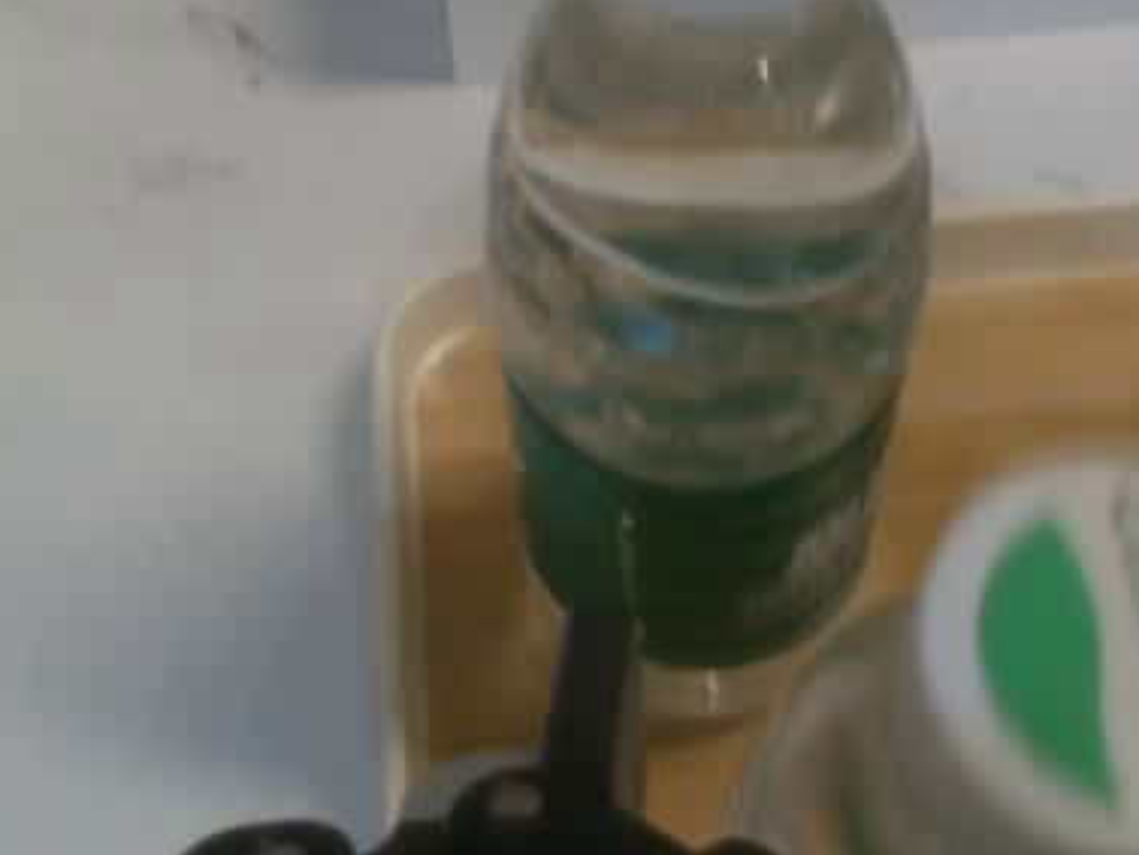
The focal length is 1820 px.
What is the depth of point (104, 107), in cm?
39.7
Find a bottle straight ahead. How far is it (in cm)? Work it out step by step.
Pixel: (702, 234)
Opposite edges: (490, 161), (929, 161)
Apparent span = 929 - 490 = 439 px
True span ≈ 5.4 cm
Distance from the camera = focal length · true span / apparent span = 1820 · 5.4 / 439 = 22.4 cm
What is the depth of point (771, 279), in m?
0.215
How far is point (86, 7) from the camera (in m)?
0.412
